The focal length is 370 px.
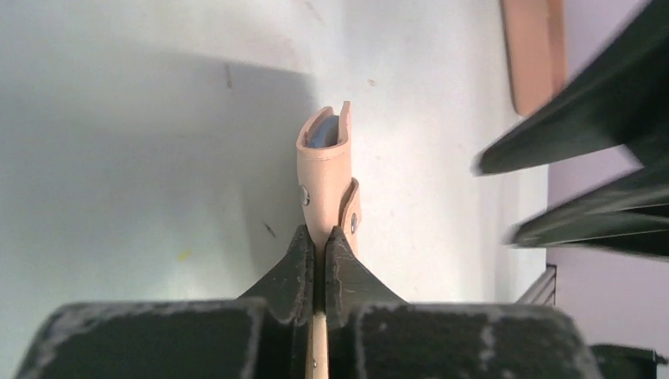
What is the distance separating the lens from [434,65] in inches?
11.77

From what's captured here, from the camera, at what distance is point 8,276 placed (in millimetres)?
101

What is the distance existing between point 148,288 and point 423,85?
0.775 feet

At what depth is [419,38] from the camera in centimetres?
27.8

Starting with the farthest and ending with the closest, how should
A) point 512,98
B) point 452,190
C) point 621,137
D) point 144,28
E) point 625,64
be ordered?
point 512,98
point 452,190
point 621,137
point 625,64
point 144,28

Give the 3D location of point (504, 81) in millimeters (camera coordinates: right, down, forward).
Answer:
(199, -127, 439)

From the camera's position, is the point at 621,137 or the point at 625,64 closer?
the point at 625,64

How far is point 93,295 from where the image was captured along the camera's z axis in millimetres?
118

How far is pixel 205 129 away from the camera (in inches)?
5.79

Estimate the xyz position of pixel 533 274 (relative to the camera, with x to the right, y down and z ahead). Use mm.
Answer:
(310, 132, 582)

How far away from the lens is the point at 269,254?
174 millimetres

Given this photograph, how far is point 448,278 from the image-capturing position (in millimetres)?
334

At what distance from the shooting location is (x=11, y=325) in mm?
102

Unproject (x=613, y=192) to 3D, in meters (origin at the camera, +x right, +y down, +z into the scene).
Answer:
(0.102, 0.001, 0.137)

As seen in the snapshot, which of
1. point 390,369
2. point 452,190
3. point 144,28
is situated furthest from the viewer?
point 452,190

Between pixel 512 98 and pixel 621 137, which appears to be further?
pixel 512 98

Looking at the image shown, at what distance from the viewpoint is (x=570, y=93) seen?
0.161m

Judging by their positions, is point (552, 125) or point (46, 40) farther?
point (552, 125)

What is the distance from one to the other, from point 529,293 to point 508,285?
0.116 meters

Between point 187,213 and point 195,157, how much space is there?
0.022 meters

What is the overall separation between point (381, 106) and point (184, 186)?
0.476ft

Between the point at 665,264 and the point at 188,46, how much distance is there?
0.765m

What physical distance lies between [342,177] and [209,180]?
60mm
